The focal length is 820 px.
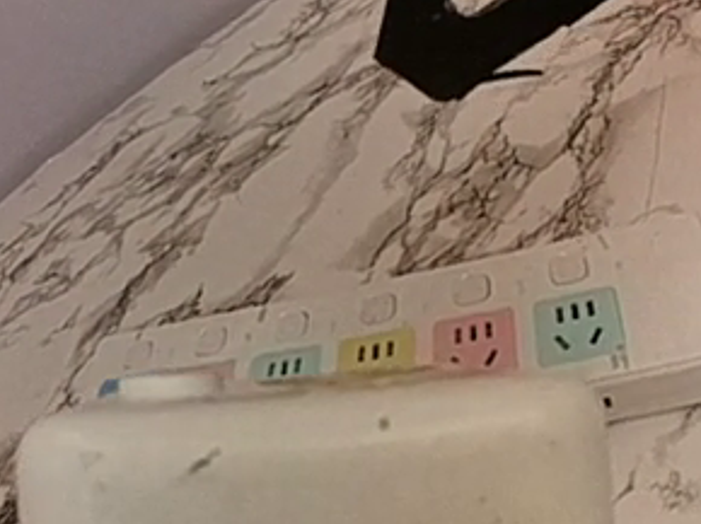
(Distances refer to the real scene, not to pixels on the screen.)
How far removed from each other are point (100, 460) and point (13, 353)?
1.527 feet

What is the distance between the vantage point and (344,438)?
67 millimetres

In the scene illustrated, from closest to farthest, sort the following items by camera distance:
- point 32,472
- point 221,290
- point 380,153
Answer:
1. point 32,472
2. point 221,290
3. point 380,153

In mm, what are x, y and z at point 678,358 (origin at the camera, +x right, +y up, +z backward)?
(119, -36, -280)

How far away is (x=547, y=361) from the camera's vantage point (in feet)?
0.989

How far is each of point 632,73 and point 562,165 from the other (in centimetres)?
8.6

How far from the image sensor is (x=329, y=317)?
0.363m

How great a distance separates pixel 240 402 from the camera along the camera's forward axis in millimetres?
70

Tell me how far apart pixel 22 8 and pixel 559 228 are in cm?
47.0

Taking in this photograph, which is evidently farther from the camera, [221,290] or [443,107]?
[443,107]

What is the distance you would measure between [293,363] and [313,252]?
0.351 feet

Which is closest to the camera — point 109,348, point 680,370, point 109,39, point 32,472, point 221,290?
point 32,472

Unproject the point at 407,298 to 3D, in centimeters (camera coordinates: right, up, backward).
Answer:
(2.5, -1.6, -35.4)

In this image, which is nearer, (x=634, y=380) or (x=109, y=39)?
(x=634, y=380)

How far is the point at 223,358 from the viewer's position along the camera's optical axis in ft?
1.213

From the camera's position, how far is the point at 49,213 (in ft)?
1.943

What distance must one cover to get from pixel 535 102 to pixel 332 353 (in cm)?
21.2

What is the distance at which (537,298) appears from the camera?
325 mm

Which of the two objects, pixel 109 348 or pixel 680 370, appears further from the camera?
pixel 109 348

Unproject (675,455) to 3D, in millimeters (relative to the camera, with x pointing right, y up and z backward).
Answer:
(122, -73, -286)

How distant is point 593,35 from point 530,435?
0.474 meters

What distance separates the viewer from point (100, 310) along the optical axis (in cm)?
48.4

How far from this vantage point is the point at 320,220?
463 millimetres
